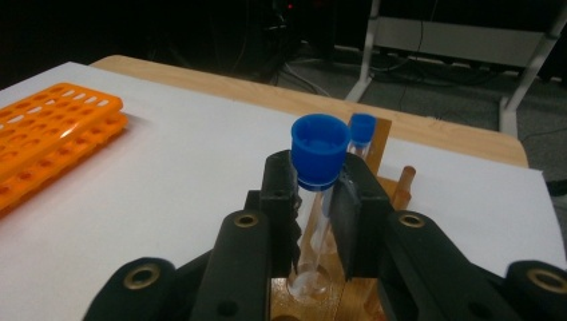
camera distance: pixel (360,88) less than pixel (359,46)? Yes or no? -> yes
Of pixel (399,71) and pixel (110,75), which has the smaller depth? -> pixel (110,75)
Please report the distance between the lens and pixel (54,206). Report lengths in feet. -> 1.0ft
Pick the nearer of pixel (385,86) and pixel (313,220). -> pixel (313,220)
